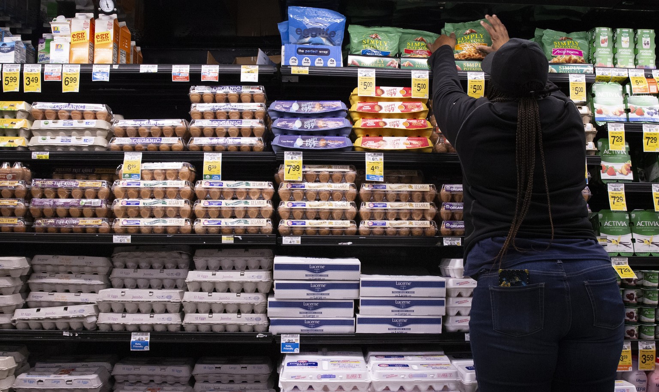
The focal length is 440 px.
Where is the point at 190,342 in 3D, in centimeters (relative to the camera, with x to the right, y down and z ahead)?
(-99, 105, 317)

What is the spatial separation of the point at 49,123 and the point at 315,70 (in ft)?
5.38

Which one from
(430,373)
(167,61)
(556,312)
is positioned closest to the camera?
(556,312)

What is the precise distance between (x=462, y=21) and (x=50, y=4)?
2.96m

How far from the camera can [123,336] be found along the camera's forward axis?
260cm

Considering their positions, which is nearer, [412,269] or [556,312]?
[556,312]

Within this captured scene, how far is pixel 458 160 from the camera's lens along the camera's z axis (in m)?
2.65

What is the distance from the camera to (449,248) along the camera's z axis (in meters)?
3.19

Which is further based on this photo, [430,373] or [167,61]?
[167,61]

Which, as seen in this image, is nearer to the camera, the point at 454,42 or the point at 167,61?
the point at 454,42

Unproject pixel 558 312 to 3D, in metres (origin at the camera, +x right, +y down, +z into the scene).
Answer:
(0.76, 0.39, 1.47)

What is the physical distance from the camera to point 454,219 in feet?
8.68

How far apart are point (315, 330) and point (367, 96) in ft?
4.68

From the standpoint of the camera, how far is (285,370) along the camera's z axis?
245 cm

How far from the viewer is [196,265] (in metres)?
2.70

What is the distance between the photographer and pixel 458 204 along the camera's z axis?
2.63 m

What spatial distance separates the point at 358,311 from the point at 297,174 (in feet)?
2.97

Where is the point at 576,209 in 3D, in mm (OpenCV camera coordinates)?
(917, 50, 1648)

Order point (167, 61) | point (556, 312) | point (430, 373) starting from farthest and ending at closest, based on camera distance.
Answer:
point (167, 61)
point (430, 373)
point (556, 312)

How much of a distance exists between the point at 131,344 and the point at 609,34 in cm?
356

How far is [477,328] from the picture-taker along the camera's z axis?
1.59 meters

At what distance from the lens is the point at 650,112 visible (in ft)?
9.26

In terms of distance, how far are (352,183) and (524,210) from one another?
124 cm
